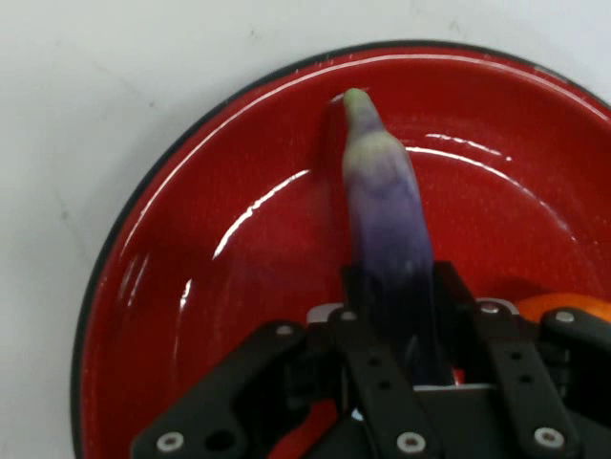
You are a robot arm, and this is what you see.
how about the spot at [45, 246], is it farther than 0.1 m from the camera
Yep.
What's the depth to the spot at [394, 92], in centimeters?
Approximately 21.5 cm.
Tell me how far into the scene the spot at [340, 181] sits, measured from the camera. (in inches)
Approximately 9.1 in.
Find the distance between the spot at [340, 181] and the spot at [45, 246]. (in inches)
Approximately 4.6 in.
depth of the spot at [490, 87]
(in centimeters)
Approximately 21.4 cm.
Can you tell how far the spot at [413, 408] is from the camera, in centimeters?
Approximately 10.2 cm.
